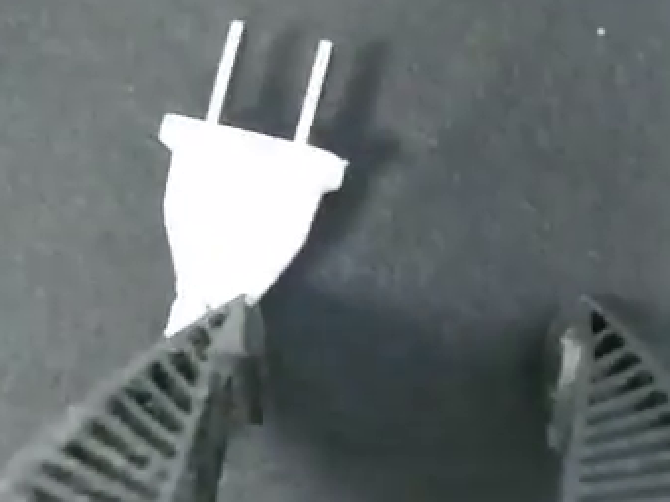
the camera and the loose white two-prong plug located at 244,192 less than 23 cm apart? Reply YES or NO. YES.
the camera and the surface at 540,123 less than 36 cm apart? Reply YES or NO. YES.
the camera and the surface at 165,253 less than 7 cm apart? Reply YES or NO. NO.
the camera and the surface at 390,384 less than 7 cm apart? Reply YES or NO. NO.
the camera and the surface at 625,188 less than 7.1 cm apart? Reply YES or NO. NO.
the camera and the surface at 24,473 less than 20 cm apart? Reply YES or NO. YES.
